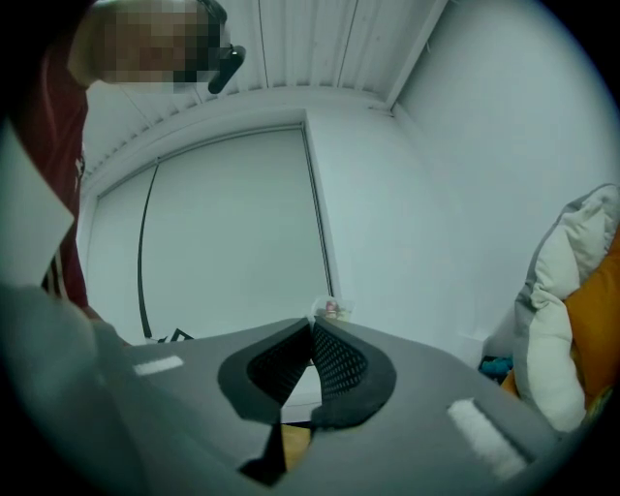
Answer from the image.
Is the camera closer to the spot at pixel 416,169 than to the spot at pixel 440,238?
no
Determine whether the spot at pixel 315,380 is positioned farther from the camera than the spot at pixel 389,147.
no
depth from camera for the spot at pixel 281,241
1058 mm
Of the spot at pixel 422,334 and the spot at pixel 208,254, which is a longer way from the camera?
the spot at pixel 208,254
distance the spot at pixel 315,380 and the spot at pixel 281,241
1037 mm
How far is the spot at pixel 416,169 located from the spot at pixel 389,147?
305 mm
